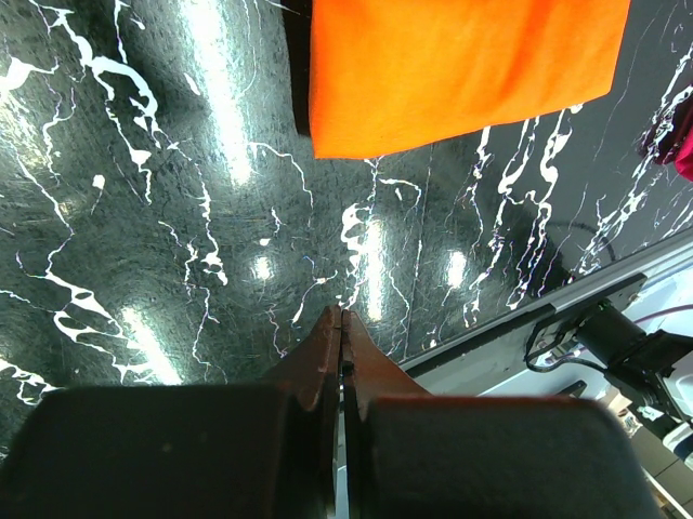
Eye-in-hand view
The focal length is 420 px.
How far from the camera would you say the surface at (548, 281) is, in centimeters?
45.6 cm

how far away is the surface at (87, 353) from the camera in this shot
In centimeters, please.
23.8 cm

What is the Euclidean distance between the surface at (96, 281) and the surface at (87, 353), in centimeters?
5.3 cm

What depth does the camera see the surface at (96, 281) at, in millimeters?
213 mm

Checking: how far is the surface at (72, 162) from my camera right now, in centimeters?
17.5 cm

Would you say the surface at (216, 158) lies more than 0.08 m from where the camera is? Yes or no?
Yes

